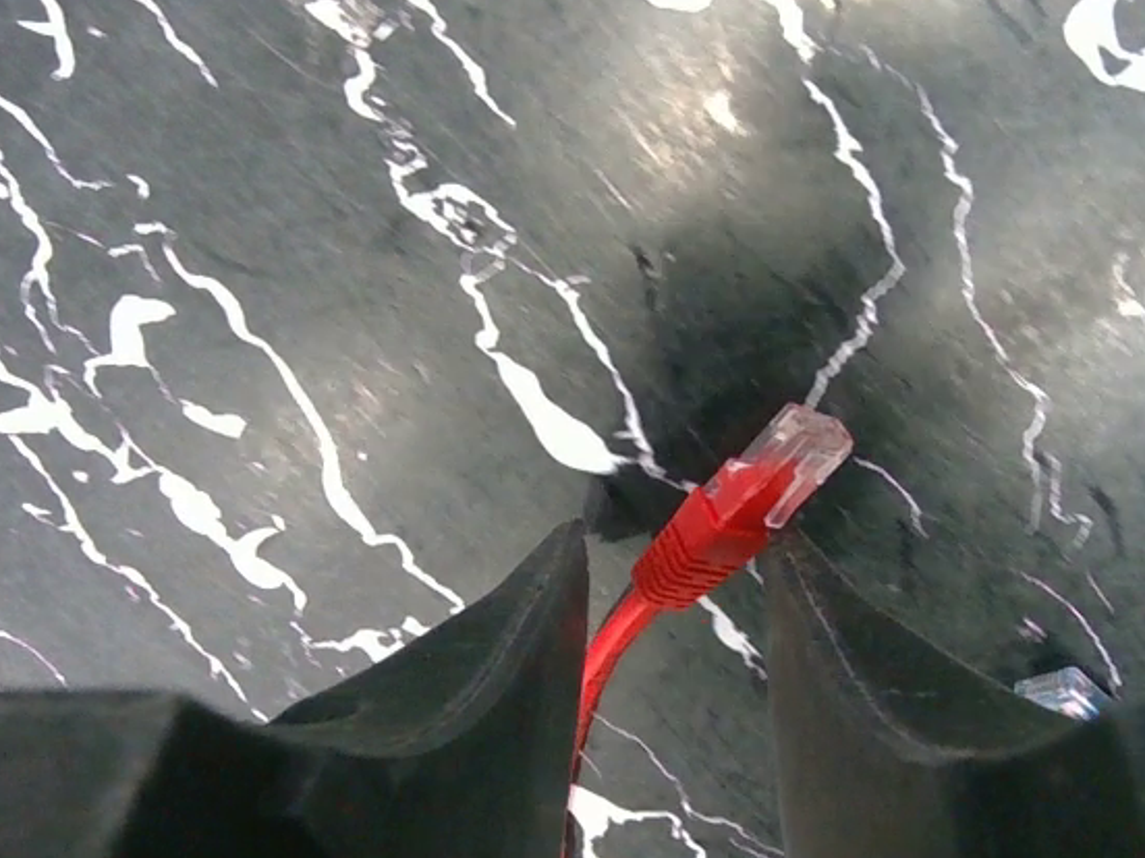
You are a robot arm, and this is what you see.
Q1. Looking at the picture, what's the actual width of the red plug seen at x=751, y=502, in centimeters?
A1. 1.3 cm

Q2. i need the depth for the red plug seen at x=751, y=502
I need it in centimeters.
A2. 13.9 cm

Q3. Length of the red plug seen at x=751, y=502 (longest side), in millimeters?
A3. 44 mm

